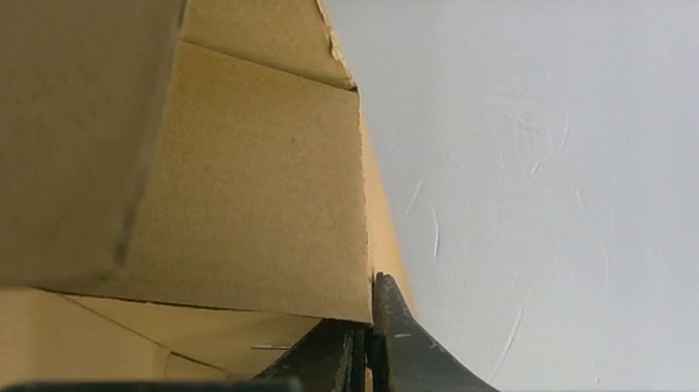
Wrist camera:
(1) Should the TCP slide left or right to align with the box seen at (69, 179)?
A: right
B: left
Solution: B
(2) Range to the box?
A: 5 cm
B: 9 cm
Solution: B
